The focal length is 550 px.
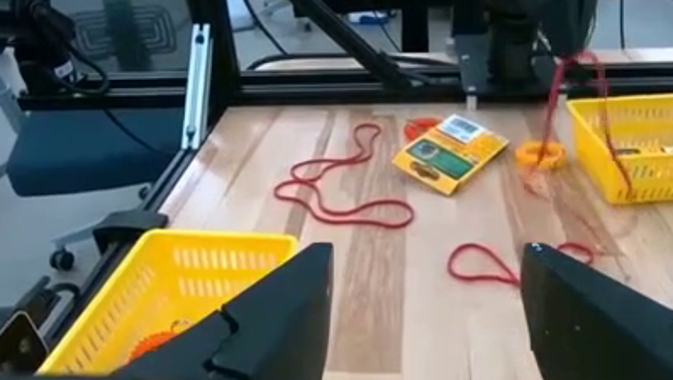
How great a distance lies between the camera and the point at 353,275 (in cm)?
42.8

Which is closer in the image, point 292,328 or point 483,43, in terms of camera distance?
point 292,328

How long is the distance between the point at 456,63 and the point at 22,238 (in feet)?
5.695

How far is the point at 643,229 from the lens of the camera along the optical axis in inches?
17.30

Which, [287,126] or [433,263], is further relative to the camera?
[287,126]

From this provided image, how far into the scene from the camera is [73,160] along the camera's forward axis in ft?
4.205

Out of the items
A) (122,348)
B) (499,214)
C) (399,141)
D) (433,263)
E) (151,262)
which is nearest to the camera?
(122,348)

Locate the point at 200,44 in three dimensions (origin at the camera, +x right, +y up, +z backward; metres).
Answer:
(-0.157, 0.169, -0.648)

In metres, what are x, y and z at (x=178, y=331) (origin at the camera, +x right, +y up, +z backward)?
(-0.107, -0.097, -0.390)

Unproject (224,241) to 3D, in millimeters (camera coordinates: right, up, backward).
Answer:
(-77, -36, -391)

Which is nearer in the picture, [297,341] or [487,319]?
[297,341]

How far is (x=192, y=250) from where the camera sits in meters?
0.399

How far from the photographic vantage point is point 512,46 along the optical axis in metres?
0.634

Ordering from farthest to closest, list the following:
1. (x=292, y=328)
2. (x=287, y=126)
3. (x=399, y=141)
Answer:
(x=287, y=126) → (x=399, y=141) → (x=292, y=328)

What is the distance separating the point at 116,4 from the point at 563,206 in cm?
151.8

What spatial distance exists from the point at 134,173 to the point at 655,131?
1.105 m

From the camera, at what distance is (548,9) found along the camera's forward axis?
30.6cm

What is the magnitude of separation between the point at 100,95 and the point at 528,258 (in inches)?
28.96

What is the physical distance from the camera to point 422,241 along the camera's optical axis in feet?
1.489

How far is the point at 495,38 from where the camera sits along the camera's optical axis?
640 millimetres

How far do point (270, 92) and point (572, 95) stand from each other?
1.215 feet

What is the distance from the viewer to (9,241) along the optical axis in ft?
6.352

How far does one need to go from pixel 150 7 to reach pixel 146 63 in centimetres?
16.8
